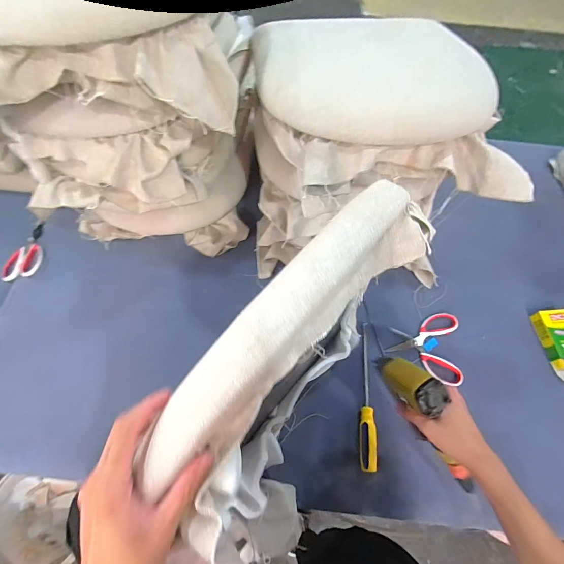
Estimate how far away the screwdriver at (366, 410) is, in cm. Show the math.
Edges: (364, 325), (369, 473)
Physical span across the line of sight ≈ 30.6 cm
Span in pixels = √((369 − 364)² + (473 − 325)²) = 148 px
Focal length ≈ 330 px
Depth = focal length × physical span ÷ span in pixels = 330 × 30.6 ÷ 148 = 68.2 cm
